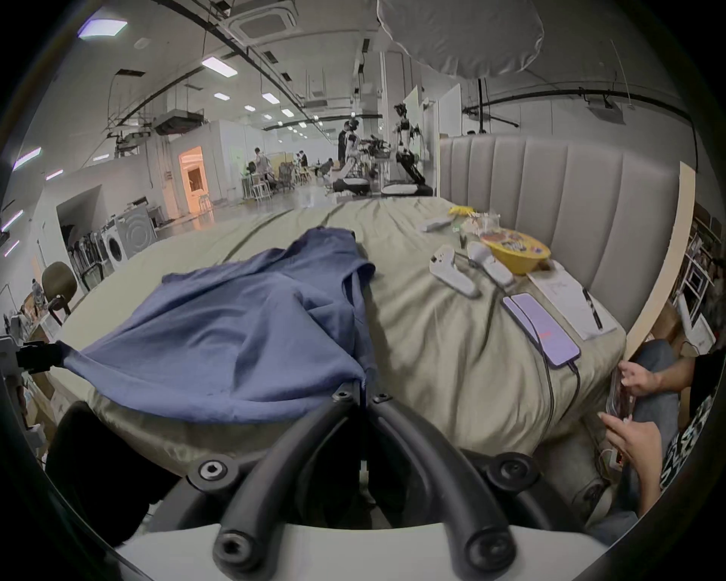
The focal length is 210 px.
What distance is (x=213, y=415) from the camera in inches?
5.42

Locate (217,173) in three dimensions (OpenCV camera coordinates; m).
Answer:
(-4.559, -3.689, 5.058)

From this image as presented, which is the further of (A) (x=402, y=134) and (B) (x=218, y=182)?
(B) (x=218, y=182)

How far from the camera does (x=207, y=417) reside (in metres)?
0.137

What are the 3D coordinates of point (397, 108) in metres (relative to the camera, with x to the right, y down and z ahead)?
(0.453, -2.400, 2.142)

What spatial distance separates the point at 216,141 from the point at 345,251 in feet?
24.828

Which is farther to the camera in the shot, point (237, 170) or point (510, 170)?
point (237, 170)

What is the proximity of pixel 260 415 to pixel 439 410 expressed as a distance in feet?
0.565

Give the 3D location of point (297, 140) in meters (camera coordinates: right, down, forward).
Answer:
(-2.175, -4.939, 5.709)

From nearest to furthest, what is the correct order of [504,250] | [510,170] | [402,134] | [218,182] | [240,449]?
[240,449], [504,250], [510,170], [402,134], [218,182]

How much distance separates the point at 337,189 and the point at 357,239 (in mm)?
3651

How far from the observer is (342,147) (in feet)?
12.001

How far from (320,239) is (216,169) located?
7.336 metres

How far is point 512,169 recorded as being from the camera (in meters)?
0.505

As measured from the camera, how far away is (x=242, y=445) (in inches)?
6.27

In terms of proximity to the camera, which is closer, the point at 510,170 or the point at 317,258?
the point at 317,258

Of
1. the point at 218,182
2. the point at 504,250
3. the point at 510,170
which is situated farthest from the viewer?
the point at 218,182

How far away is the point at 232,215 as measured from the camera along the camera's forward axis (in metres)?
4.008

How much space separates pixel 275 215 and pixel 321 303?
0.887 metres

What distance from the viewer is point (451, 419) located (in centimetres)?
18.2

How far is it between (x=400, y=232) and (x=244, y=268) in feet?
1.436

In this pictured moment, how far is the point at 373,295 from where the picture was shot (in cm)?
36.6

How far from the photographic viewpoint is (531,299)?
1.052ft
